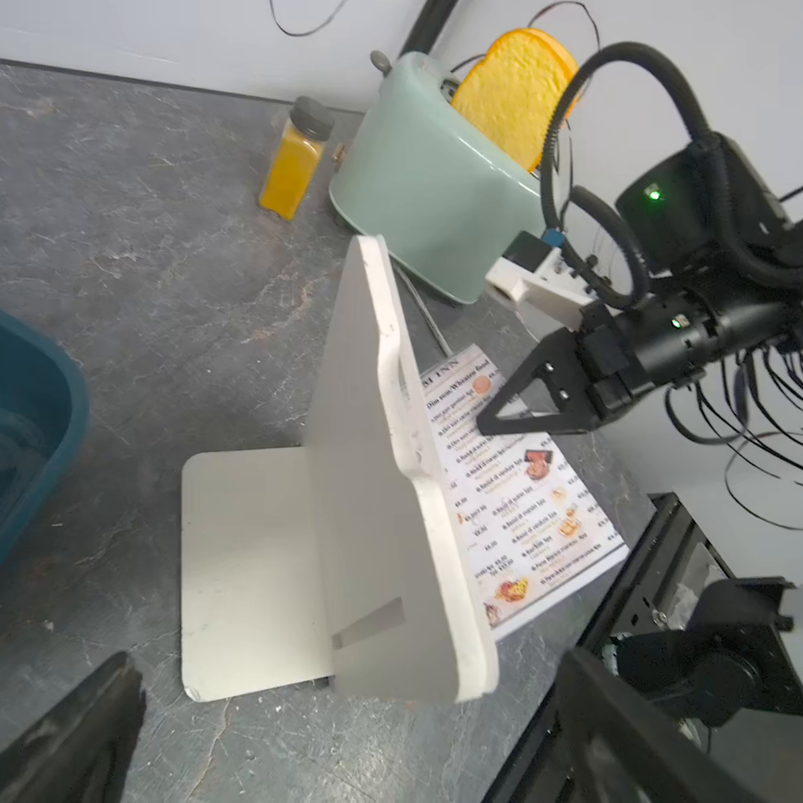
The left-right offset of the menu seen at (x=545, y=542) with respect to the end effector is 14.2 centimeters to the right.
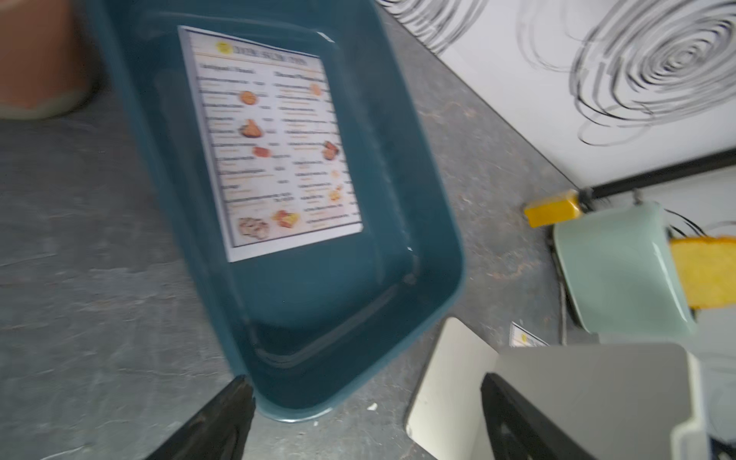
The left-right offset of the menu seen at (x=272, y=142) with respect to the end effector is 9.4 centimeters to the left.
